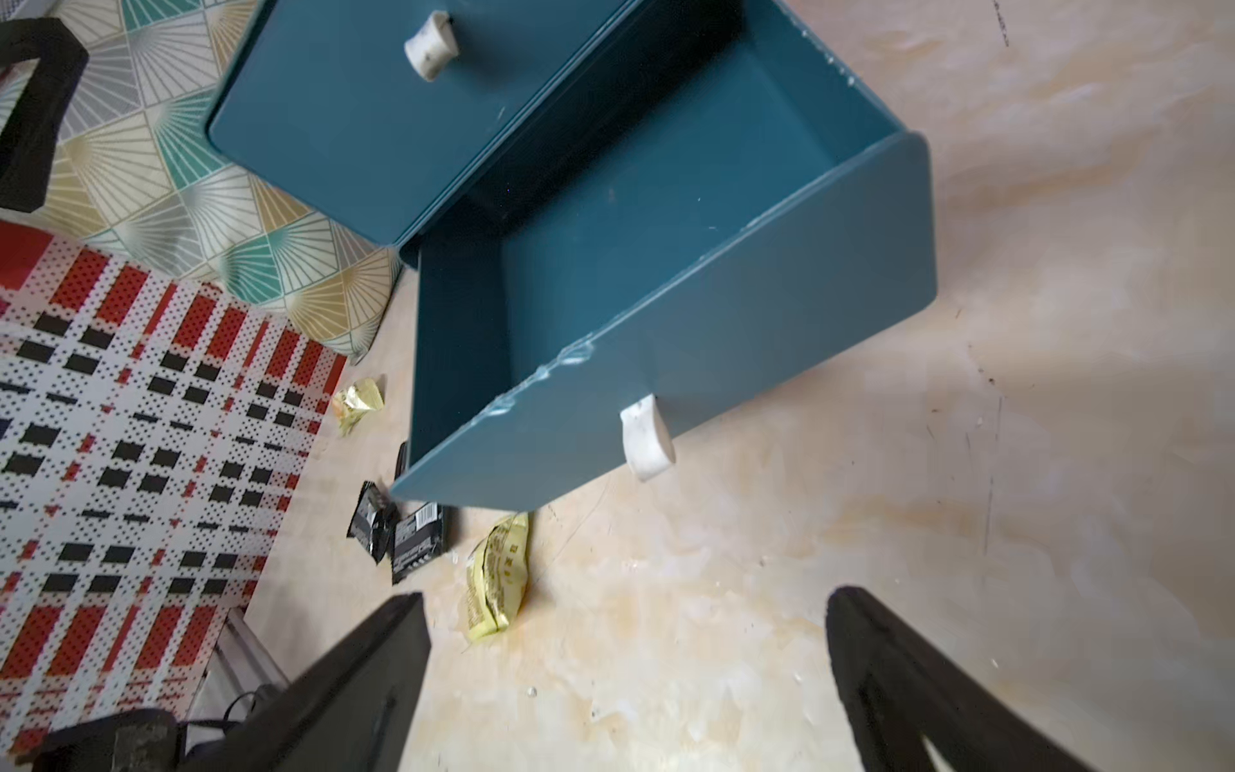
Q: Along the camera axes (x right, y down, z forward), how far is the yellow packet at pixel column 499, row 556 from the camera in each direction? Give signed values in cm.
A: (-8.0, 10.8, 28.5)
